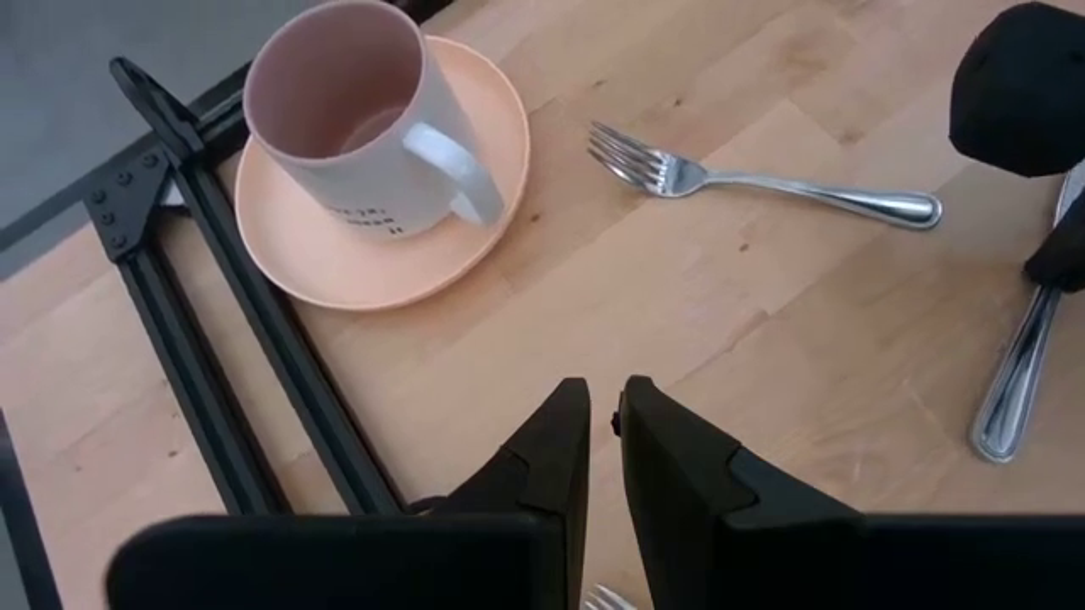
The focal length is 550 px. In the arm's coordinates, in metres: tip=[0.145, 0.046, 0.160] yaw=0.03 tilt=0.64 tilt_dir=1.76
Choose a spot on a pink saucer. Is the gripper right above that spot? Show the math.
Pink saucer: pixel (367, 255)
Where the gripper would land: (611, 445)
Error right in the picture ≈ -0.141 m
Error up in the picture ≈ 0.111 m
Picture right, in the arm's axes = (cos(yaw), sin(yaw)) = (cos(0.03), sin(0.03)) = (1.000, 0.030)
Picture up, in the arm's axes = (-sin(yaw), cos(yaw)) = (-0.030, 1.000)
Move = error right × picture right + error up × picture up = -0.141 × (1.000, 0.030) + 0.111 × (-0.030, 1.000) = (-0.144, 0.107) m
Target = tip + move = (0.145, 0.046) + (-0.144, 0.107) = (0.001, 0.153) m
Length of the move = √((-0.144)² + 0.107²) = 0.179 m
Lined up (within 0.02 m)? 0.179 ≥ 0.02, so no
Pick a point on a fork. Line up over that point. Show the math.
Fork: pixel (765, 178)
Where the gripper would land: (611, 445)
Error right in the picture ≈ 0.090 m
Error up in the picture ≈ 0.143 m
Picture right, in the arm's axes = (cos(yaw), sin(yaw)) = (cos(0.03), sin(0.03)) = (1.000, 0.030)
Picture up, in the arm's axes = (-sin(yaw), cos(yaw)) = (-0.030, 1.000)
Move = error right × picture right + error up × picture up = 0.090 × (1.000, 0.030) + 0.143 × (-0.030, 1.000) = (0.086, 0.146) m
Target = tip + move = (0.145, 0.046) + (0.086, 0.146) = (0.231, 0.192) m
Length of the move = √(0.086² + 0.146²) = 0.169 m
Lined up before moving (within 0.02 m)? 0.169 ≥ 0.02, so no
